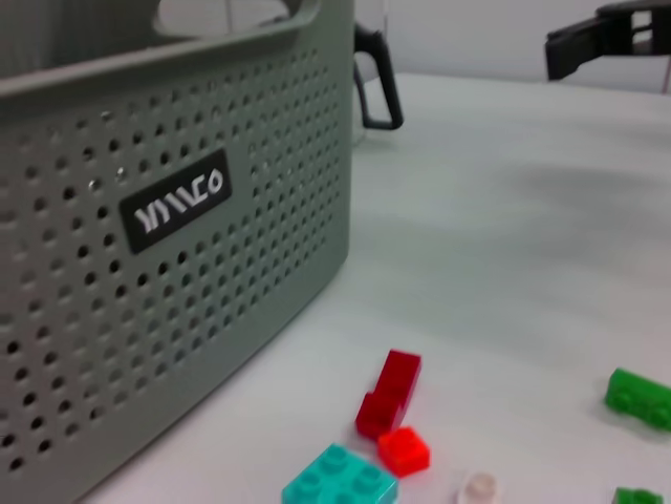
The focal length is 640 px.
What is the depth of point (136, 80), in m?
0.209
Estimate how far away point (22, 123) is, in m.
0.180
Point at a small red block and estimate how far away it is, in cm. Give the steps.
Location: (404, 452)
Endpoints: (382, 460), (425, 443)
Size in pixels = sqrt((425 - 382)^2 + (460 - 443)^2) = 46 px
True size ≈ 1.8 cm
Depth = focal length * true size / size in pixels = 640 * 1.8 / 46 = 25.0 cm
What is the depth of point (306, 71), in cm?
30.0
